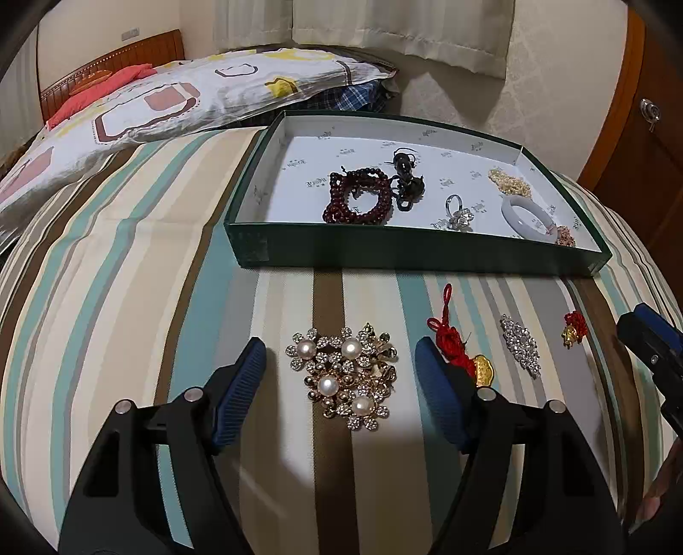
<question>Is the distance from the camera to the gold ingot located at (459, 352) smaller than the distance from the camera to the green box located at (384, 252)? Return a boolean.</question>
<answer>True</answer>
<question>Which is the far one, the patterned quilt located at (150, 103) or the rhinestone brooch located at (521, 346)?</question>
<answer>The patterned quilt</answer>
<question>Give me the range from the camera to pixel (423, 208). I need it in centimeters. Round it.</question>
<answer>Roughly 20 cm</answer>
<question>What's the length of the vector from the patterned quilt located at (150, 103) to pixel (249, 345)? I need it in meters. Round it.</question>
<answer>Roughly 0.63 m</answer>
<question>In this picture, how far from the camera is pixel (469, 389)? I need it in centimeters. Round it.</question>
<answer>Roughly 8 cm</answer>
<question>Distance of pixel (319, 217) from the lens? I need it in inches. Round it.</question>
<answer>Roughly 7 in</answer>
